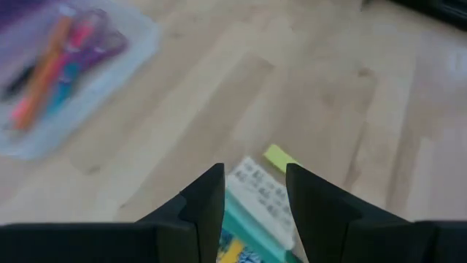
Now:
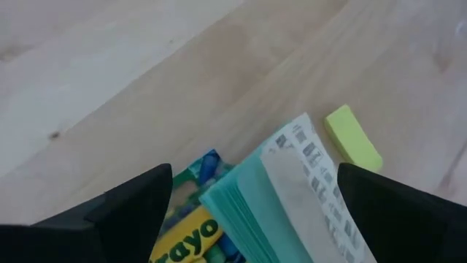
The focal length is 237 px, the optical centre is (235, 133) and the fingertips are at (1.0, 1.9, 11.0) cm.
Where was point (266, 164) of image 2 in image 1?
[233, 192]
